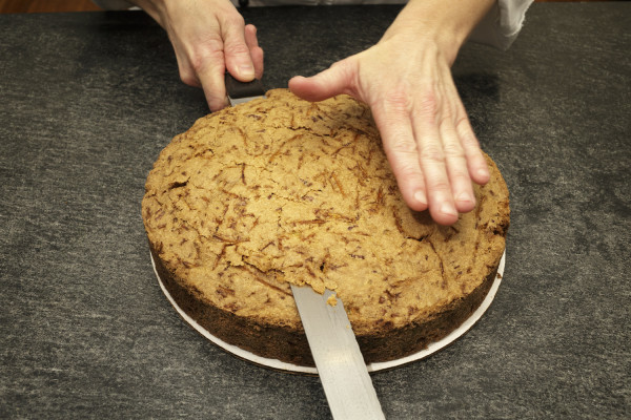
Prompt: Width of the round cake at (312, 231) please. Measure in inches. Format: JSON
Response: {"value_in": 9.4}

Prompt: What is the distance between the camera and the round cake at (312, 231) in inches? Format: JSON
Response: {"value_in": 24.3}

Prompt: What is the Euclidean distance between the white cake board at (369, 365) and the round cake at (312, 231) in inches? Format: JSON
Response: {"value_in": 3.8}

